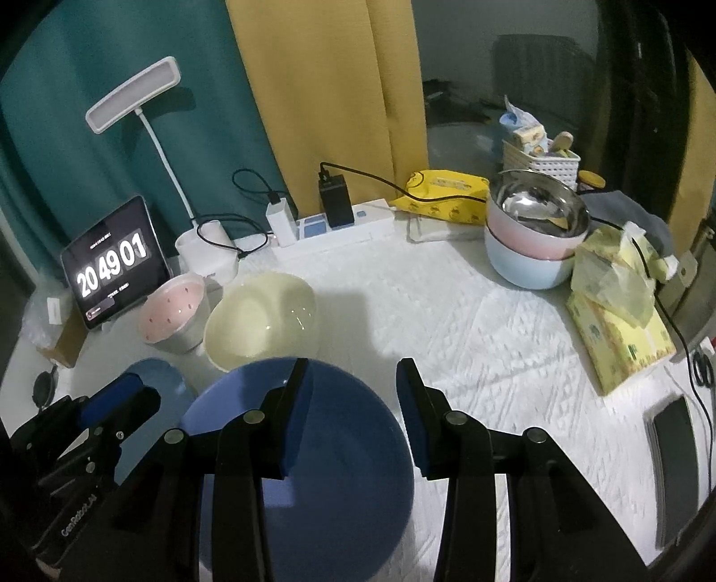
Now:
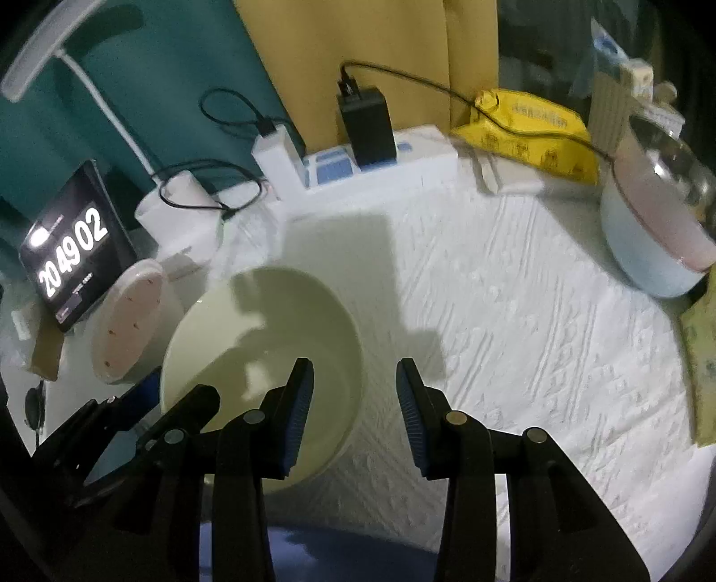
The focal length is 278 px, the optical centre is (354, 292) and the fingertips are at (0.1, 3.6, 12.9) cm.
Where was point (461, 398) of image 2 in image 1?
[379, 351]
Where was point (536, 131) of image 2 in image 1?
[444, 197]
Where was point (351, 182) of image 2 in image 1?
[325, 236]
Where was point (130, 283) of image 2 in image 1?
[172, 288]
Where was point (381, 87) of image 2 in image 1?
[345, 175]
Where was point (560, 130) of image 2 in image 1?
[462, 192]
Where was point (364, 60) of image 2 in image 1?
[333, 163]
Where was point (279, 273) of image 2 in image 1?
[282, 275]
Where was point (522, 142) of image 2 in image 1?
[434, 205]
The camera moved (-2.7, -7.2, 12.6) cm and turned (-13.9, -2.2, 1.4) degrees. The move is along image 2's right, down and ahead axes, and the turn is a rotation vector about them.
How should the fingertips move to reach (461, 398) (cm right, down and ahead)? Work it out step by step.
In image 1: (379, 351)
Lens distortion: too large to triangulate
Depth: about 14.8 cm
Right of the camera: about 6.4 cm
Down from the camera: about 6.3 cm
Offset = (right, down, depth) - fingertips = (6.4, 6.3, 14.8) - (0.1, 3.6, 12.9) = (6.3, 2.7, 1.9) cm
Would the fingertips close on that exact spot? no
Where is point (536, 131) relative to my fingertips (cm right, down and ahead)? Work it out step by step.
In image 1: (444, 197)
Lens distortion: too large to triangulate
Depth: about 16.3 cm
Right of the camera: about 15.1 cm
Down from the camera: about -13.3 cm
Offset = (right, down, depth) - fingertips = (15.1, -13.3, 16.3) - (0.1, 3.6, 12.9) = (15.0, -16.9, 3.4) cm
Would the fingertips close on that exact spot? no
